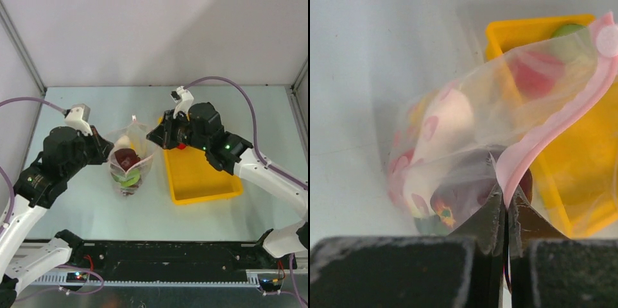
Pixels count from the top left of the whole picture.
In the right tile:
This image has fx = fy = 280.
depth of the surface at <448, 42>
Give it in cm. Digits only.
49.0

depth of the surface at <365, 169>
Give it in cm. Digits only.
40.8

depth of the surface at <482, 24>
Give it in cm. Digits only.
51.7

